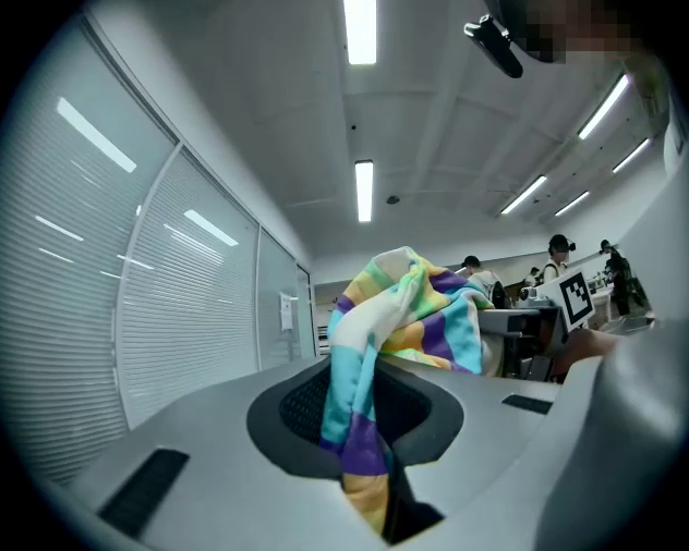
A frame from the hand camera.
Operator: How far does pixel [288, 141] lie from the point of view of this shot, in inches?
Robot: around 66.1 in
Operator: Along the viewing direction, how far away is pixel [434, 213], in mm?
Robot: around 3591 mm
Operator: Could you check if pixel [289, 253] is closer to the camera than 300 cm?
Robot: yes
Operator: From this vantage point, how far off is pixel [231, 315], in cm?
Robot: around 105.2 cm
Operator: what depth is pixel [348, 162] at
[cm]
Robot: around 219.1 cm
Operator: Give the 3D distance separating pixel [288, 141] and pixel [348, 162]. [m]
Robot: around 0.922 m
